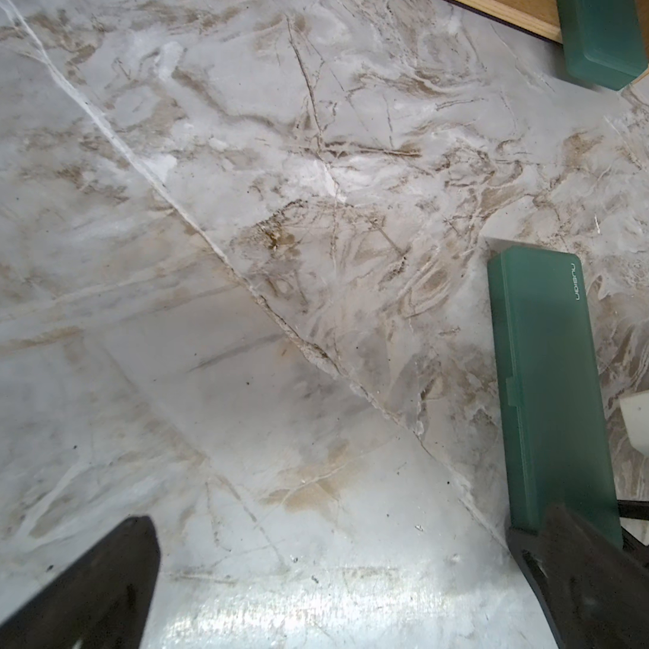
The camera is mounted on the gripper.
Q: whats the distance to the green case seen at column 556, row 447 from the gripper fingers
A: about 213 millimetres
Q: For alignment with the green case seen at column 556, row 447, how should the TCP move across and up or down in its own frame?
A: right 133 millimetres / down 104 millimetres
